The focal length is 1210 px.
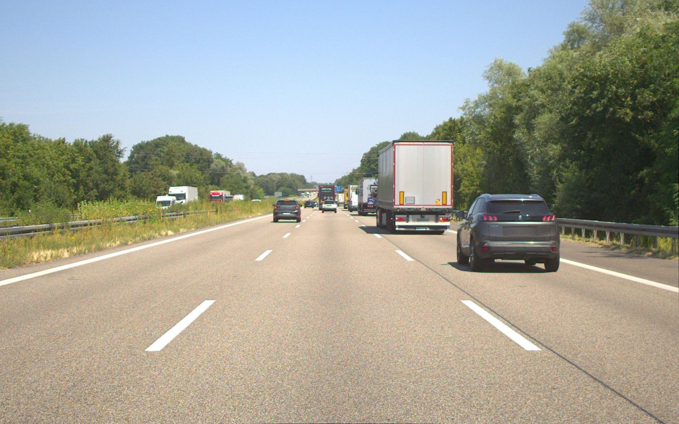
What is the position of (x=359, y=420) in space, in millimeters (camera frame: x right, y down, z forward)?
(147, 1426, 8170)

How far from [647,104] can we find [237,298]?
35011 millimetres

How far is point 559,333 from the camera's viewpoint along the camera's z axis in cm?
1368

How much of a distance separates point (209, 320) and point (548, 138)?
5462cm

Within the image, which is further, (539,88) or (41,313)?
(539,88)

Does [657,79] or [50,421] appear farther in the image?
[657,79]

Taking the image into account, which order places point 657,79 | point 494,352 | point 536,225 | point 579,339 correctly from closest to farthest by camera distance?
point 494,352 < point 579,339 < point 536,225 < point 657,79

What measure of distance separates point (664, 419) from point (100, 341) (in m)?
6.47

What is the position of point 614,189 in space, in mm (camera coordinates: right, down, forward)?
(12817, -858, 56068)

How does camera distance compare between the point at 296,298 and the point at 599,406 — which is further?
the point at 296,298

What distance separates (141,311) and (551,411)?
8.43 metres

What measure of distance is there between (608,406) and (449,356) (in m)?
2.88

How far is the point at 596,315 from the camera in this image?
15.8 meters

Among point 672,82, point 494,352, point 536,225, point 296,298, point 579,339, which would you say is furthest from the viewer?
point 672,82

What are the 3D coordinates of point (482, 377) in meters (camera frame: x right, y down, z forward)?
(1.24, 1.44, 10.30)

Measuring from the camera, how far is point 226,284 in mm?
21038

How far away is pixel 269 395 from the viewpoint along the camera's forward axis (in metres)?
9.35

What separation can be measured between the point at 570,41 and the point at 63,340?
66.6 meters

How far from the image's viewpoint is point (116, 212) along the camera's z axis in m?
43.0

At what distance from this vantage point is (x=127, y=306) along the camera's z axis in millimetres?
16803

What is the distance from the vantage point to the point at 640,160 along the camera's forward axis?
166 feet

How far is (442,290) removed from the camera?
1988cm

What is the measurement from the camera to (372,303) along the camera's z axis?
17503 mm
